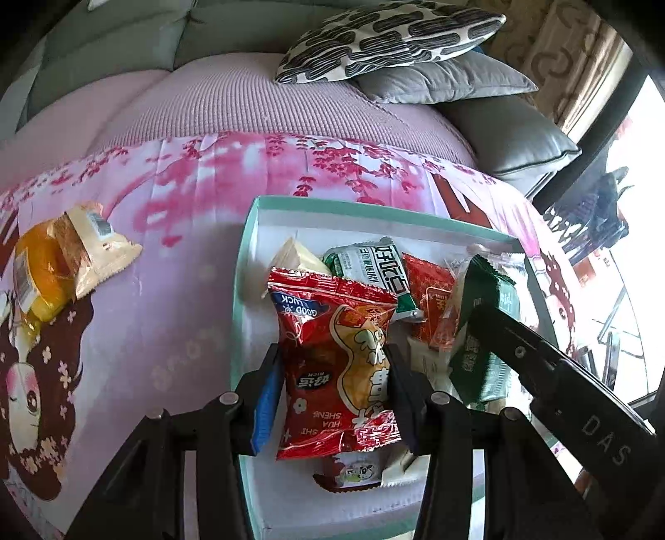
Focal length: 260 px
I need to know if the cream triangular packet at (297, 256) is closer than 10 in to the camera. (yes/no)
Yes.
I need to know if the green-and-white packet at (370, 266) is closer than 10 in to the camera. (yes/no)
Yes.
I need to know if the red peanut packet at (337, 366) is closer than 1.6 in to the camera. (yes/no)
No.
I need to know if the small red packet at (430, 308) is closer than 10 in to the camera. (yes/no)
Yes.
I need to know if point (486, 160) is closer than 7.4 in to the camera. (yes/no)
No.
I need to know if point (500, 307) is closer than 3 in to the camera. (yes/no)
No.
